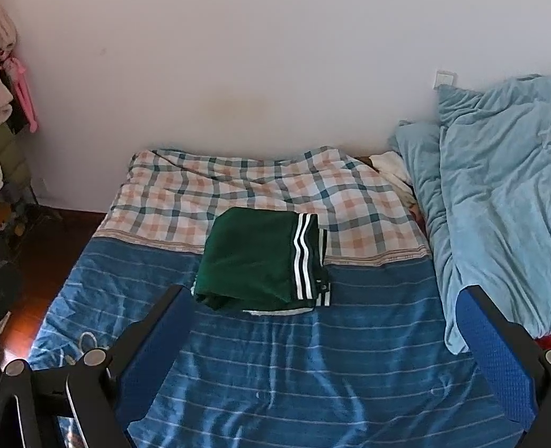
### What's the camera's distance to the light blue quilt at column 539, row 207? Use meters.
~0.83 meters.

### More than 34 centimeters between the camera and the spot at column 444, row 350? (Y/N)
Y.

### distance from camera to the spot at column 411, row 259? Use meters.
~1.09 meters.

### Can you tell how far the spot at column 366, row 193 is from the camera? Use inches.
~51 inches.

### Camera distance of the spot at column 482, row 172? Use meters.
~1.05 meters.

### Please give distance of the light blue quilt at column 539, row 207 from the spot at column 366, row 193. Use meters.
~0.69 meters.

